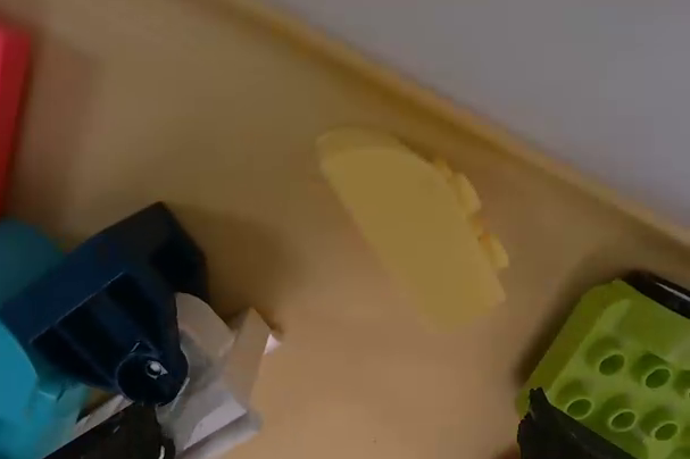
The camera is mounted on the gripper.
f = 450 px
hand lateral shift for the tan tray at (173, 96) - Left: 4.0 centimeters
the tan tray up/down from approach axis (gripper frame) - Up: 6.2 centimeters
gripper advance needed to reach the tan tray - 4.5 centimeters
